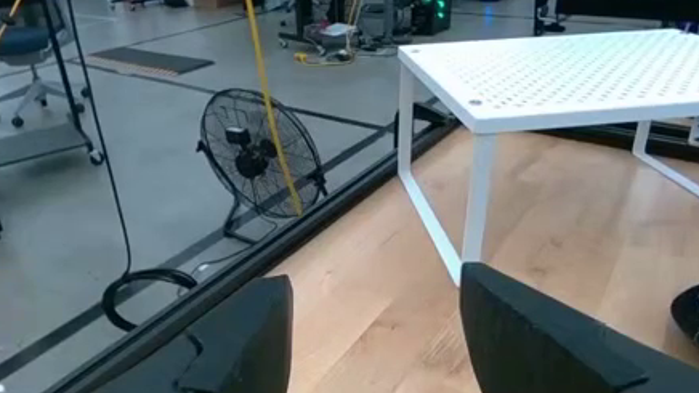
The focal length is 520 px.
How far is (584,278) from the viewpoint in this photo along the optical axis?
0.45m

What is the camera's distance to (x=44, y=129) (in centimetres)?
289.2

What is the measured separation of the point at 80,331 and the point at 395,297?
152.7 cm

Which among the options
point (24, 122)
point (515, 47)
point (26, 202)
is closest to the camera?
point (515, 47)

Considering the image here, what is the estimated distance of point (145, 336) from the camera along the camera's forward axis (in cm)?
37.6

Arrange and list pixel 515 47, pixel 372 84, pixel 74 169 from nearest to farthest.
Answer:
pixel 515 47 → pixel 74 169 → pixel 372 84

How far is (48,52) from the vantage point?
2.78 meters

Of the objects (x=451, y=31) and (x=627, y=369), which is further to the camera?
(x=451, y=31)

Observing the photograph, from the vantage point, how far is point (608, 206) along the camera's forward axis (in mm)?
559

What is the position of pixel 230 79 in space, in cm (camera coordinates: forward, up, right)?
(406.9, 92.8, -95.2)

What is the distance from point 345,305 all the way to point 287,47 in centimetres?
474.8

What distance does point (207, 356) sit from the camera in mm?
67

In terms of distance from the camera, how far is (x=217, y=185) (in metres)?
2.48

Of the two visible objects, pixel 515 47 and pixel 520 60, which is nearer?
pixel 520 60

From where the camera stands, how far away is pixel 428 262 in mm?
478

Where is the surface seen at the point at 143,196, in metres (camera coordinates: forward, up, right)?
(2.407, 0.000, -0.976)

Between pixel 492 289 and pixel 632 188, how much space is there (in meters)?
0.58

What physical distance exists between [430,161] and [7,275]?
1.89 meters

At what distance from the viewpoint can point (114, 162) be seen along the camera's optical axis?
108.14 inches

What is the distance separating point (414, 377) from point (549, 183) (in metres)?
0.34

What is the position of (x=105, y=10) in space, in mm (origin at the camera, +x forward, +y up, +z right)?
(6011, 2221, -2924)

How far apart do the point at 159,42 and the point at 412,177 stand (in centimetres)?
522.7

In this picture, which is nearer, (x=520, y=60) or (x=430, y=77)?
(x=430, y=77)
